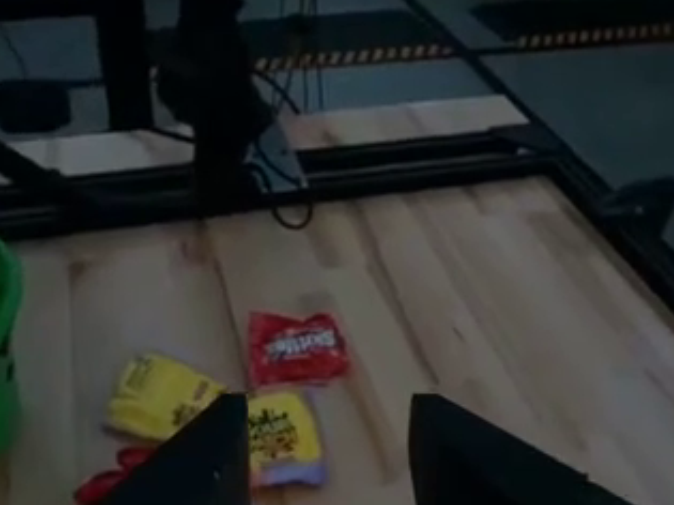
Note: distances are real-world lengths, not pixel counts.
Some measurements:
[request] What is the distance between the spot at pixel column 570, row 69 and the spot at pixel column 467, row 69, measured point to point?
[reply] 447 mm
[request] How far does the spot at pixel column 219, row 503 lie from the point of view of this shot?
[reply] 72 mm
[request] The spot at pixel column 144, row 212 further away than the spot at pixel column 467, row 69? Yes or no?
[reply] no
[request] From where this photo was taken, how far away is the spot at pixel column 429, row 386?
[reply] 557 mm
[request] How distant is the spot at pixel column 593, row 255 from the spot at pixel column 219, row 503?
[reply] 687 mm
